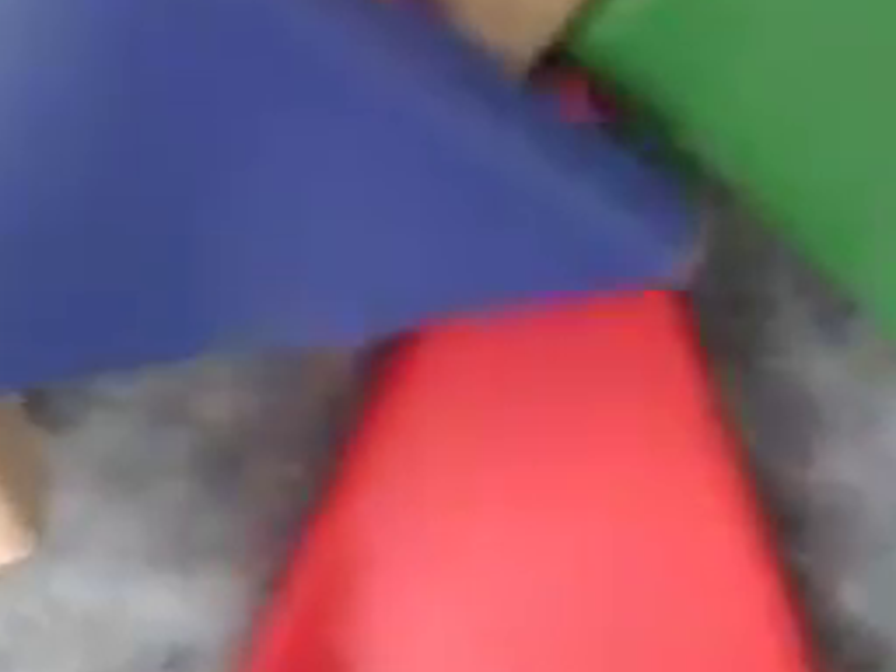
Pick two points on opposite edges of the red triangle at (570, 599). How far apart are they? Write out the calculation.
Real span ≈ 3.8 cm
Edge pixels: (243, 666), (774, 558)
Span in the image = √((774 - 243)² + (666 - 558)²) = 542 px
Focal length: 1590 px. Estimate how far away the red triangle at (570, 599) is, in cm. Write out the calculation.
Depth = focal length × real span / span in the image = 1590 × 3.8 / 542 = 11.1 cm
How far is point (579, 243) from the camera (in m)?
0.078
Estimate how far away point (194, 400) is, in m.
0.099
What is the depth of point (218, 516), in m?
0.107
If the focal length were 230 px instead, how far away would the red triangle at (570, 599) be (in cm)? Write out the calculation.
Depth = focal length × real span / span in the image = 230 × 3.8 / 542 = 1.6 cm
